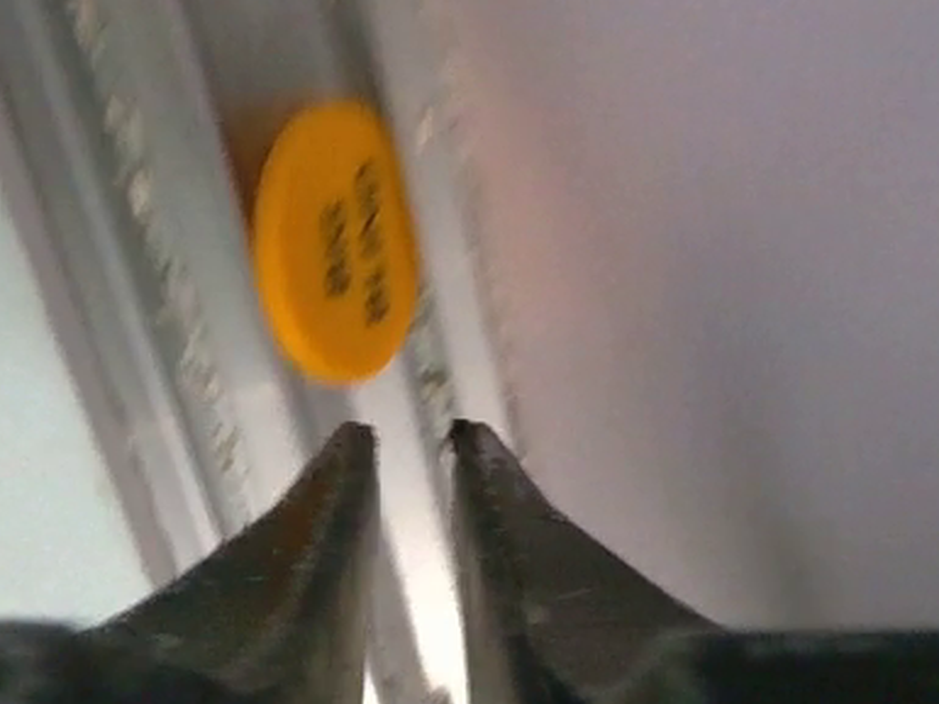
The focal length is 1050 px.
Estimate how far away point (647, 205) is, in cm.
19.8
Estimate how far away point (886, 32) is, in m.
0.18
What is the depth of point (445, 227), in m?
0.20
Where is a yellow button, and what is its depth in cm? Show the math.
Pixel: (335, 237)
Edges: (310, 108), (356, 381)
Size in pixels = √((356 - 310)² + (381 - 108)²) = 277 px
Actual size ≈ 4.8 cm
Depth = focal length × actual size / size in pixels = 1050 × 4.8 / 277 = 18.2 cm
